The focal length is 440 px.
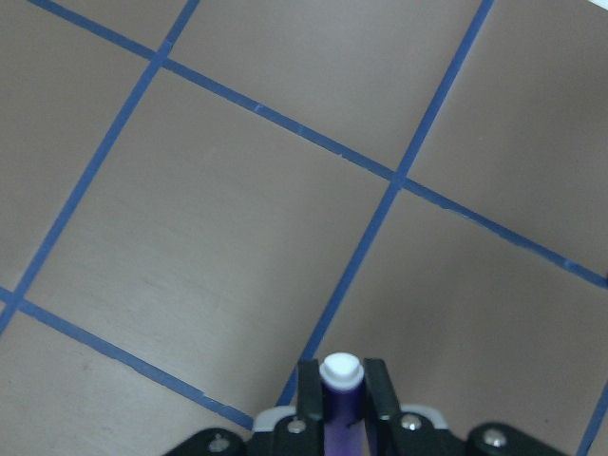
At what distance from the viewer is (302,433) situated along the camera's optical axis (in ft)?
0.362

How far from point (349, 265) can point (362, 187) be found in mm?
70

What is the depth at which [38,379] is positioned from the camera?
36.0 centimetres

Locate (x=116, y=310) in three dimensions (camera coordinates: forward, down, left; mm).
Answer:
(369, 67, 159)

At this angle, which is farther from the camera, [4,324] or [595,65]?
[595,65]

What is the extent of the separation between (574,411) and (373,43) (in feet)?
1.202

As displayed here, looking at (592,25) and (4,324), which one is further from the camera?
(592,25)

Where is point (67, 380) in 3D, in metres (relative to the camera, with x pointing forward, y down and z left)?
(0.361, 0.124, 0.196)

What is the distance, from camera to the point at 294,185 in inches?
15.20

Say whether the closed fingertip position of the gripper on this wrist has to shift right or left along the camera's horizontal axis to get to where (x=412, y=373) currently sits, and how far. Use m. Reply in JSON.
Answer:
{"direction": "right", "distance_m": 0.077}

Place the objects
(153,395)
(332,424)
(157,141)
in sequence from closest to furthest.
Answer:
(332,424)
(153,395)
(157,141)

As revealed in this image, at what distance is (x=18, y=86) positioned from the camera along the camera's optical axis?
15.28 inches

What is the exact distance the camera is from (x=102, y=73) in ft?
1.286

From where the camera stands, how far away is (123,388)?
14.24 inches

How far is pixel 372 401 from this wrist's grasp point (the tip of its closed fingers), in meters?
0.034

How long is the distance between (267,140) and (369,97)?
0.100m

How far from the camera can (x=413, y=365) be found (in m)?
0.372

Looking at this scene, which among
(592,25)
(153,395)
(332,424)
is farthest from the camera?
(592,25)

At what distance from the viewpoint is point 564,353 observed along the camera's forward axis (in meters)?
0.377

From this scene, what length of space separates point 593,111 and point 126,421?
49.0cm

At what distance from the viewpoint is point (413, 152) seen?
1.291 feet

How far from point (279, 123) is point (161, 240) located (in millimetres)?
146

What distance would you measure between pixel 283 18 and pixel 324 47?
0.046 m

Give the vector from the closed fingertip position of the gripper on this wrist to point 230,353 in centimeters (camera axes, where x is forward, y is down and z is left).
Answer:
(20.7, 4.6, 7.6)

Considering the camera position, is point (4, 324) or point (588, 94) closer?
point (4, 324)

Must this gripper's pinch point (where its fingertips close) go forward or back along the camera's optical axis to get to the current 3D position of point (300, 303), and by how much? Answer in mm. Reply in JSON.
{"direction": "forward", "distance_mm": 214}

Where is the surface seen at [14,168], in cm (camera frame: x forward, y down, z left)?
(38.0, -5.3, 25.2)
